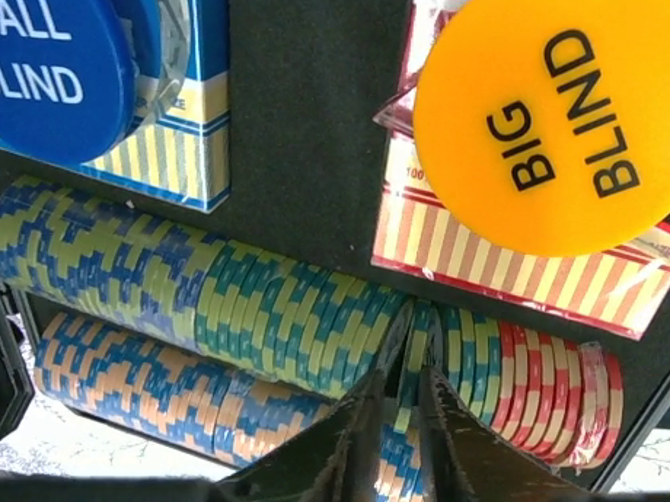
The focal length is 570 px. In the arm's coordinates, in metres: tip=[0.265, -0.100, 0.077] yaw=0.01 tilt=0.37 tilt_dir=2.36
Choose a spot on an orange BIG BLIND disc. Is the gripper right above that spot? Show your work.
Orange BIG BLIND disc: pixel (565, 121)
Going straight down, the gripper lands at: (394, 384)
Offset right in the image ≈ 0.033 m
Offset up in the image ≈ 0.074 m
Image right, in the arm's axes = (cos(yaw), sin(yaw)) = (cos(0.01), sin(0.01)) = (1.000, 0.010)
Image up, in the arm's axes = (-sin(yaw), cos(yaw)) = (-0.010, 1.000)
Move = offset right · image right + offset up · image up = 0.033 · (1.000, 0.010) + 0.074 · (-0.010, 1.000) = (0.032, 0.074) m
Target = tip + move = (0.265, -0.100) + (0.032, 0.074) = (0.297, -0.026) m
Length of the move = √(0.032² + 0.074²) = 0.081 m
Lined up (within 0.02 m)? 0.081 ≥ 0.02, so no
